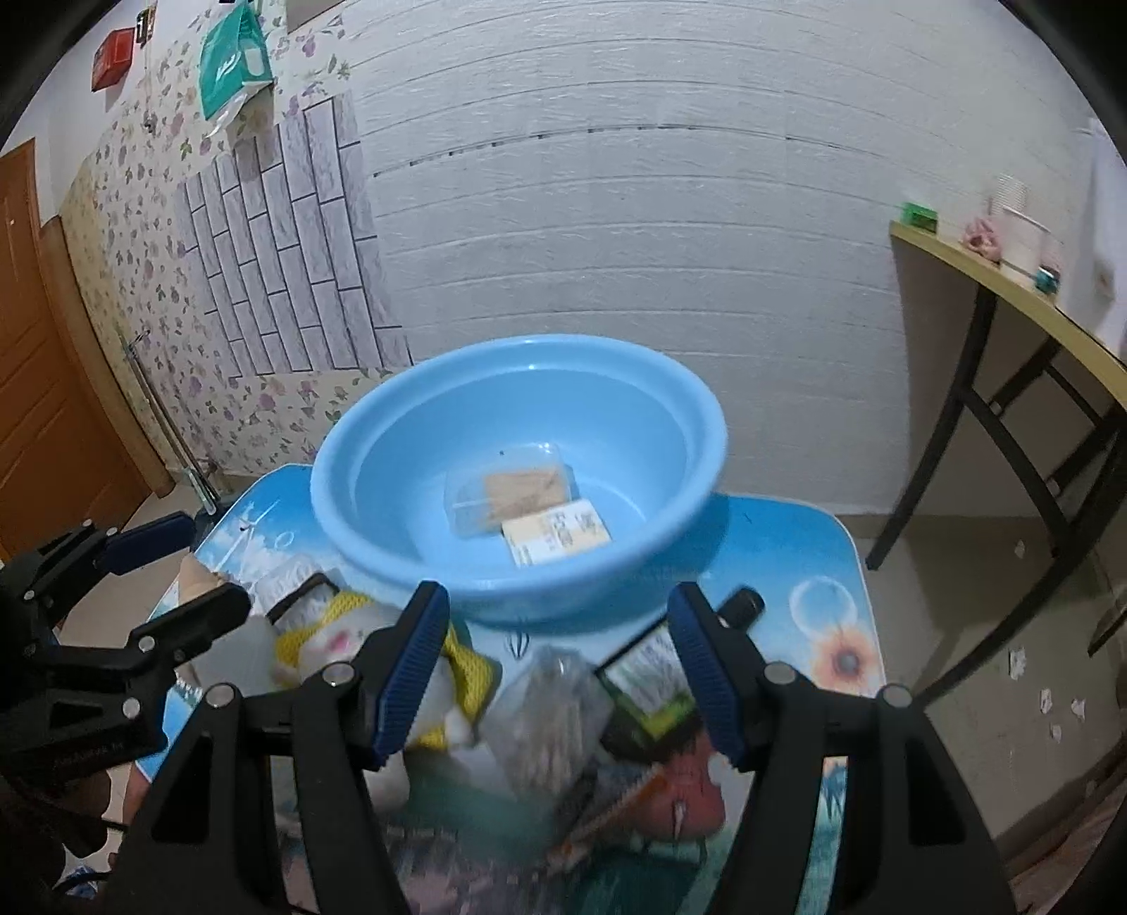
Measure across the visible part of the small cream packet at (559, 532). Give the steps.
True span ≈ 6.1 cm
Endpoints: (509, 548), (601, 520)
Span in pixels = sqrt((601 - 509)^2 + (548 - 520)^2) = 96 px
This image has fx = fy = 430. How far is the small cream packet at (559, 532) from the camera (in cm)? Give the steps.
Depth = focal length * true span / span in pixels = 430 * 6.1 / 96 = 27.3 cm
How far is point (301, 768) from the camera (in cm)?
4.7
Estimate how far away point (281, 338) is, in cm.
82.7
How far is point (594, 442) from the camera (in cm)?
34.2
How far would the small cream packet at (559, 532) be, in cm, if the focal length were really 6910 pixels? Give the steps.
Depth = focal length * true span / span in pixels = 6910 * 6.1 / 96 = 439.1 cm
